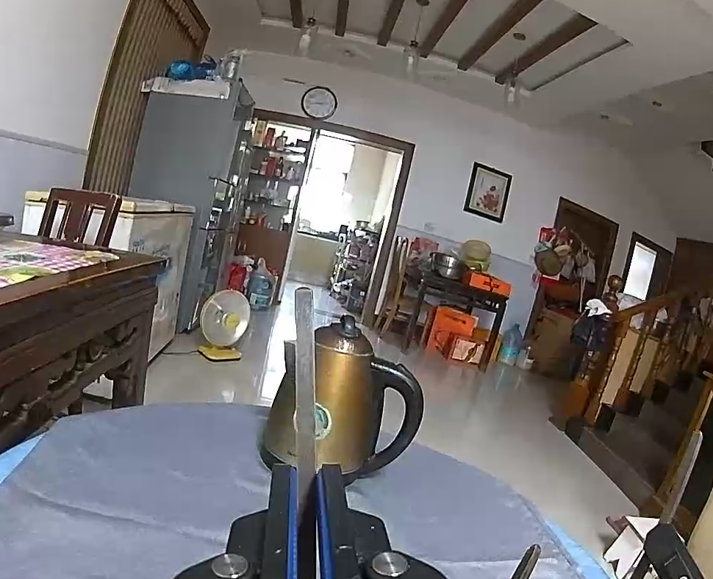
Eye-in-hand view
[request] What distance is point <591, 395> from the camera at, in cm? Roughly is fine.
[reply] 295 centimeters
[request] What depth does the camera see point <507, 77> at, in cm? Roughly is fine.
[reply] 369 centimeters
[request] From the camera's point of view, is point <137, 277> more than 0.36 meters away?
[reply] Yep
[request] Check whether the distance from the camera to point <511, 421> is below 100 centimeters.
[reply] Nope
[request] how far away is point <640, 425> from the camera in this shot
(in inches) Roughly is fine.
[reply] 104 inches
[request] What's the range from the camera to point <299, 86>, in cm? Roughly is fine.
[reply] 450 centimeters
